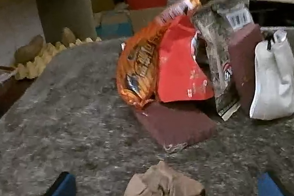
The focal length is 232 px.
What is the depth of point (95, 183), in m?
0.180
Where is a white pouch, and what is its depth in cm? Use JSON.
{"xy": [273, 82], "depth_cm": 20.6}
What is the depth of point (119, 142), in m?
0.222
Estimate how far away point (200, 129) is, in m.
0.211
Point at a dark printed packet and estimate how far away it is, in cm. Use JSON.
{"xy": [222, 52], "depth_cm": 21.1}
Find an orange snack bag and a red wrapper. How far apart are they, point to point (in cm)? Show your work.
Orange snack bag: at (139, 67), depth ≈ 24.6 cm
Red wrapper: at (181, 70), depth ≈ 22.2 cm
Offset in the image plane ≈ 4.3 cm
Depth offset = 24.6 - 22.2 = 2.4 cm
Total distance = √(offset in the image plane² + depth offset²) = √(4.3² + 2.4²) = 4.9 cm
